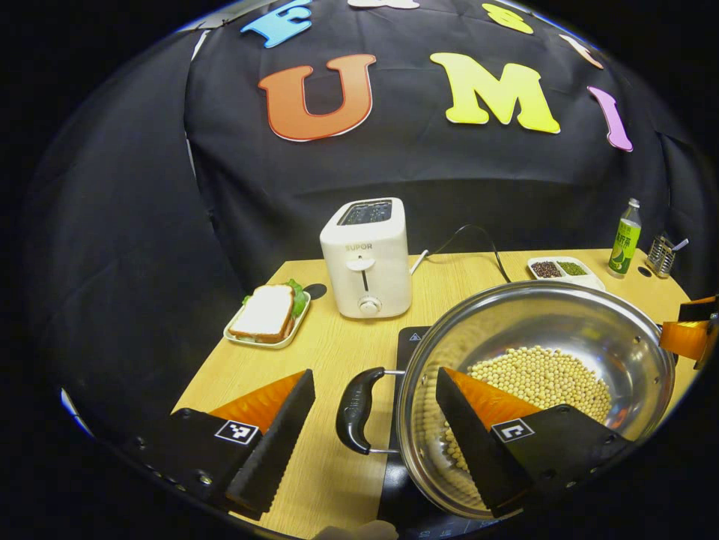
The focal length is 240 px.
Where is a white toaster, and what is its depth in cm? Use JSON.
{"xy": [362, 233], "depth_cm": 30.2}
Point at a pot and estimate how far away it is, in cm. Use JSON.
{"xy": [569, 317], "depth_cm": 19.5}
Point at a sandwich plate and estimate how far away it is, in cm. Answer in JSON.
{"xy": [282, 343], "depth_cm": 31.0}
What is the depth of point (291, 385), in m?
0.117
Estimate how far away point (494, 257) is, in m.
0.496
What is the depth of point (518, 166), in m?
0.461
